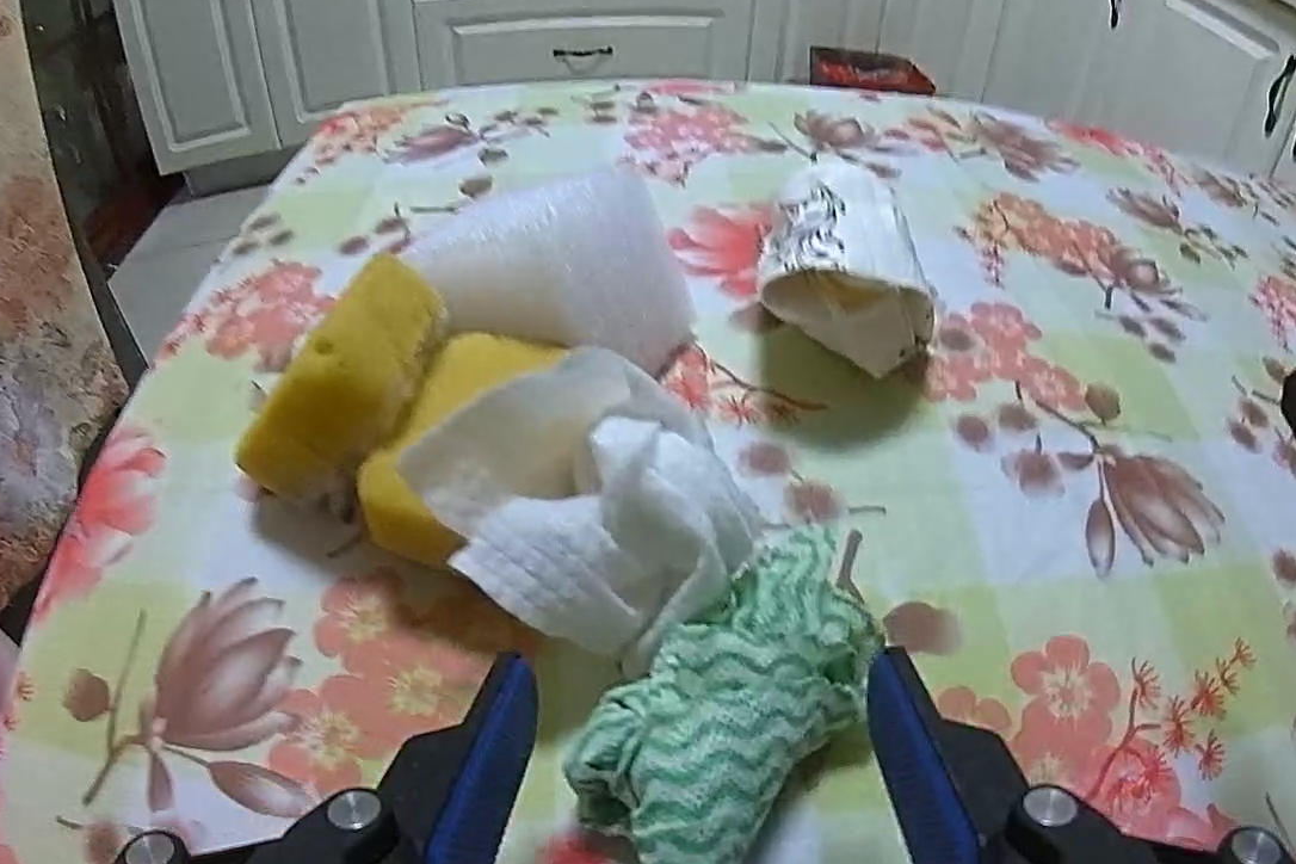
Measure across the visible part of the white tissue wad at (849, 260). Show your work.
True size ≈ 5.7 cm
Endpoints: (774, 214), (935, 313)
Size in the image = sqrt((935 - 774)^2 + (313 - 214)^2) = 189 px
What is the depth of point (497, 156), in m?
0.33
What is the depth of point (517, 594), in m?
0.14
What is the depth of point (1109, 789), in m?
0.15
